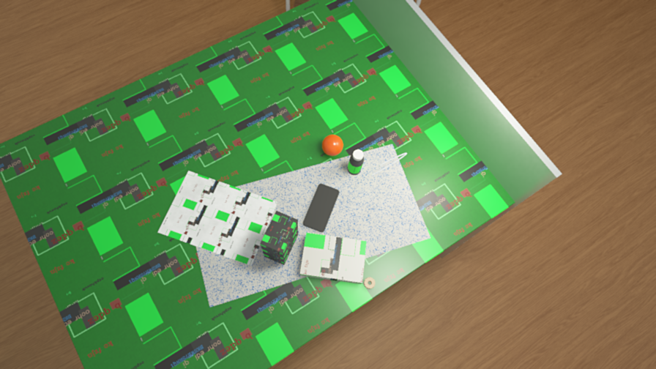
<question>Distance of the box at column 280, row 237 from the lens in feet? Reply in plain English.</question>
<answer>4.0 ft or so.</answer>
<question>Distance of the bottle at column 356, row 162 from the lens in feet? Reply in plain English.</question>
<answer>4.5 ft or so.</answer>
<question>Distance of the point at column 162, row 102 from the lens in feet? Reply in plain English.</question>
<answer>5.0 ft or so.</answer>
<question>Distance of the book at column 333, row 258 from the lens in feet? Reply in plain English.</question>
<answer>4.4 ft or so.</answer>
<question>Distance of the point at column 515, row 265 from the lens in feet? Reply in plain English.</question>
<answer>7.4 ft or so.</answer>
<question>Distance of the point at column 575, row 189 from the lens in feet? Reply in plain English.</question>
<answer>7.9 ft or so.</answer>
<question>What's the camera's distance to the point at column 332, row 195 in feet? Reply in plain English.</question>
<answer>The depth is 4.7 ft.</answer>
